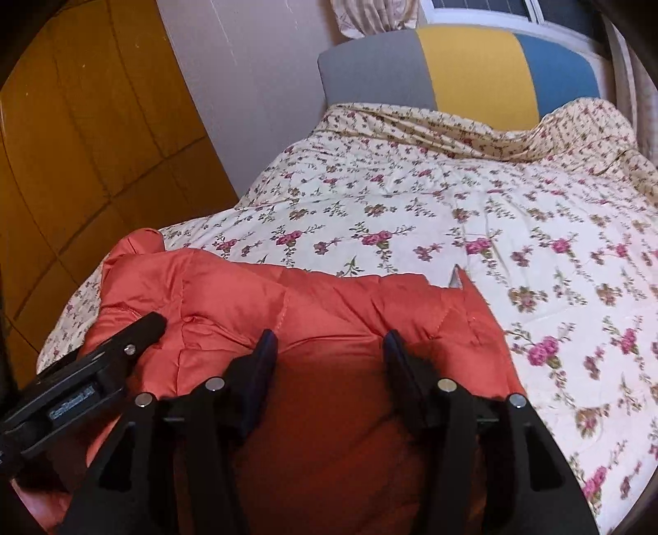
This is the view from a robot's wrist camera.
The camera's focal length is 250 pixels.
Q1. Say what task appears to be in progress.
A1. The grippers seem to be handling a puffy red-orange item on or beside a bed, perhaps to fold or arrange it.

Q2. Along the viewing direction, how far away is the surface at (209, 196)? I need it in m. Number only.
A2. 1.469

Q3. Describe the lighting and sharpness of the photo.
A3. The scene is lit softly and somewhat dimly, and most of it is reasonably sharp.

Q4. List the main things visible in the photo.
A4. There is a puffy red-orange item, black gripper parts, floral bedding, a grey, yellow and blue headboard, curtains, a window and a brown tiled floor or panelled surface.

